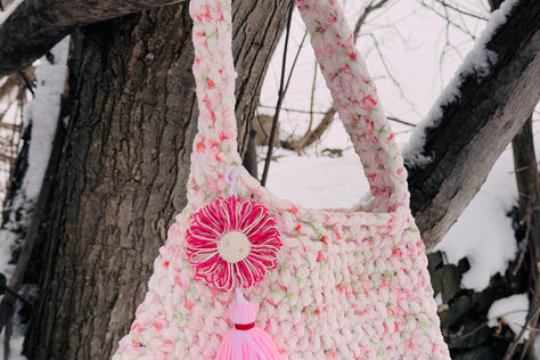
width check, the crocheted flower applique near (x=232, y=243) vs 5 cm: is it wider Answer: yes
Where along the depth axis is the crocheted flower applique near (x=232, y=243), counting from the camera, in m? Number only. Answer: 0.653
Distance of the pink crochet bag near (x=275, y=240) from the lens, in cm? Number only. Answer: 66.7
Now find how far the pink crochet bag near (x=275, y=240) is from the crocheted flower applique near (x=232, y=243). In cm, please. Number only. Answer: 3.6
